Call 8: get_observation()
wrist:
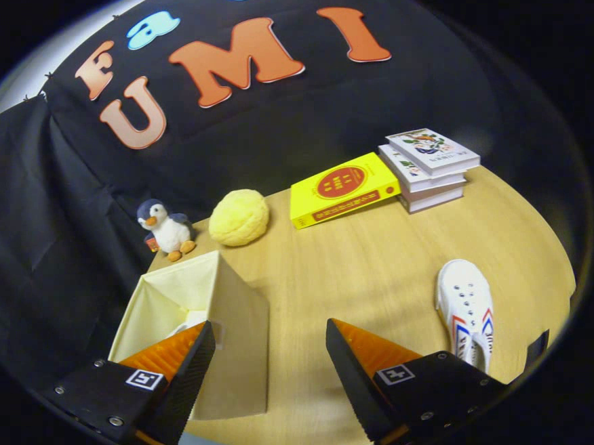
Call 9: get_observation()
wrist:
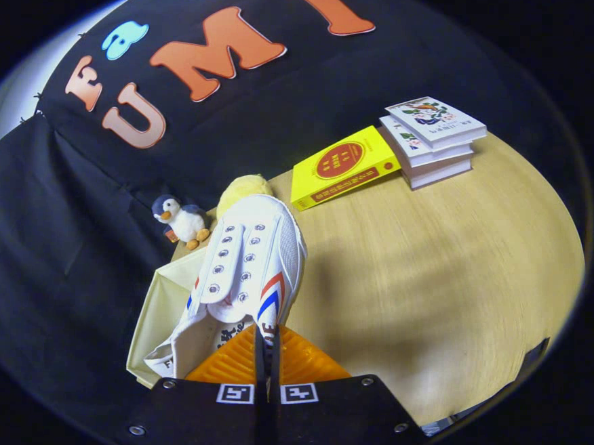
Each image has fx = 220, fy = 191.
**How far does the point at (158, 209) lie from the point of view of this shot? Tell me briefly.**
Somewhere near 0.593m.

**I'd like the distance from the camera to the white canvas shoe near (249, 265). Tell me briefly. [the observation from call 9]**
It's about 0.149m away.

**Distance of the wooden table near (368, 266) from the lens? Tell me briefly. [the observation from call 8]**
About 0.377m.

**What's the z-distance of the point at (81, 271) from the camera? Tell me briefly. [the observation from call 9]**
About 0.606m from the camera.

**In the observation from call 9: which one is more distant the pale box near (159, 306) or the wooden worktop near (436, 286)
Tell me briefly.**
It would be the pale box.

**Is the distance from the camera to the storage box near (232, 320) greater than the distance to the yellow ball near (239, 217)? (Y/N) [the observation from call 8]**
N

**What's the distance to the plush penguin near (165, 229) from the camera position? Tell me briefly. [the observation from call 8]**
0.585m or so.

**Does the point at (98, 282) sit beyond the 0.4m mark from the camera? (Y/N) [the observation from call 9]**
Y

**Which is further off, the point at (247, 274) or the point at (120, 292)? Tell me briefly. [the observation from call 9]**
Looks like the point at (120, 292).

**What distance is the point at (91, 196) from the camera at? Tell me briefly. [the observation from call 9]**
It's roughly 0.722m from the lens.

